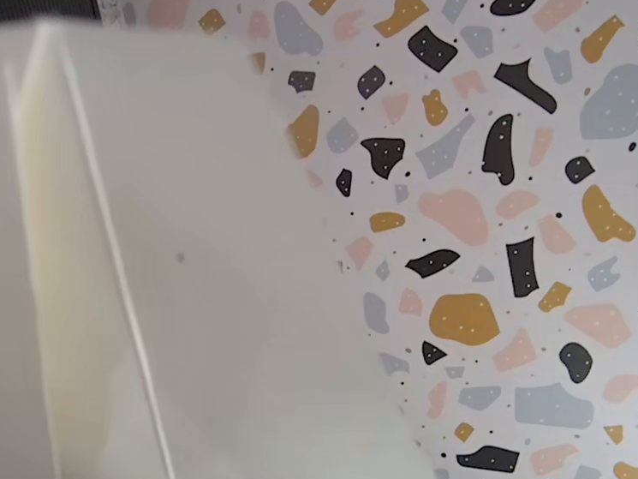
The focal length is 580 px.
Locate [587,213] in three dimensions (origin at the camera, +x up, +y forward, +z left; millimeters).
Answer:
(14, 625, -237)

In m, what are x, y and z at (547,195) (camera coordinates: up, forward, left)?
(0.031, 0.628, -0.204)

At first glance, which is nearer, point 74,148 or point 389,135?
point 74,148

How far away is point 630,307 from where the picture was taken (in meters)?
0.626

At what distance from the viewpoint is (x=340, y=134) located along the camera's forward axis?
2.139ft

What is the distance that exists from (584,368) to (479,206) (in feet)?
0.593

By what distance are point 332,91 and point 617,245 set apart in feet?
0.982

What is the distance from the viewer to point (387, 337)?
2.173 ft

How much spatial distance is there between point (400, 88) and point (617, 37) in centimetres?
17.5

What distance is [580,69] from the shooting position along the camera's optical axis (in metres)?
0.617

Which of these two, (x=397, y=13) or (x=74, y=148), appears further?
(x=397, y=13)

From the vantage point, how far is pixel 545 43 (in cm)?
61.9

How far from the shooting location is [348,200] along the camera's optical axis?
65.7 cm

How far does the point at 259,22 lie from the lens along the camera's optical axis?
65.5 centimetres

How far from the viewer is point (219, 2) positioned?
0.659m

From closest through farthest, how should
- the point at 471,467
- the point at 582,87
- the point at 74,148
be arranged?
the point at 74,148, the point at 582,87, the point at 471,467

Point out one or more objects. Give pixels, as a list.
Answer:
- letter paper (43, 242)

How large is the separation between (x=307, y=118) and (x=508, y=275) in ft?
0.825
